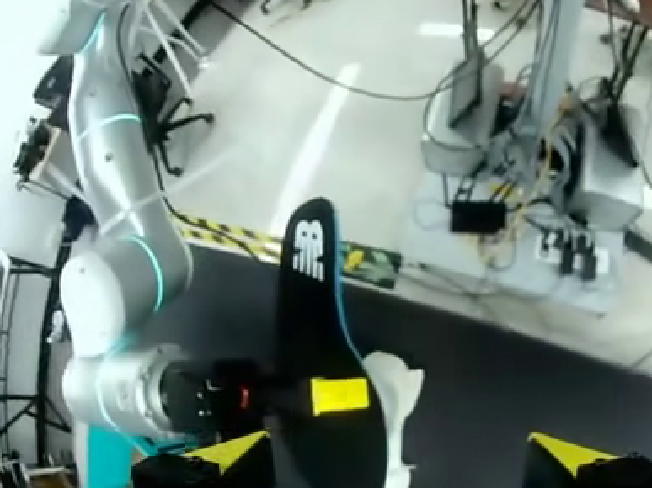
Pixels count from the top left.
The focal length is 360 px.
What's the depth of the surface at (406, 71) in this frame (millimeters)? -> Roughly 1664 millimeters from the viewpoint.
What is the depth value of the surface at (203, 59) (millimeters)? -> Around 2426 millimeters.
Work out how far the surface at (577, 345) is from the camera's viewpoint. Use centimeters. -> It's roughly 98.4 centimeters from the lens.
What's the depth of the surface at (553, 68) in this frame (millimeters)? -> 665 millimeters or so.
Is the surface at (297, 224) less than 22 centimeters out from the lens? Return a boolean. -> false
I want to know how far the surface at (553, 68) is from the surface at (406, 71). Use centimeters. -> About 110.4 centimeters, straight-line.
